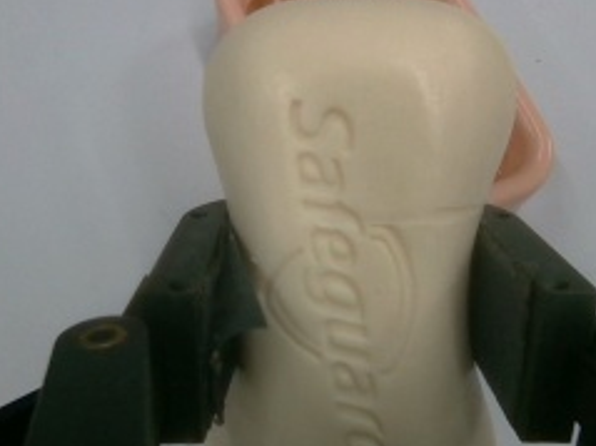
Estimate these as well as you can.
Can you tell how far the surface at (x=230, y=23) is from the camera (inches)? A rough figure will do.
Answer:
7 in
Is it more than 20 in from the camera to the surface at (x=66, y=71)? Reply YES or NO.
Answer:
NO
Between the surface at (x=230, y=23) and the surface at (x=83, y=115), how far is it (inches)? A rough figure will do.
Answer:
3 in
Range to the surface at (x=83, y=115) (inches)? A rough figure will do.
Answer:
8 in
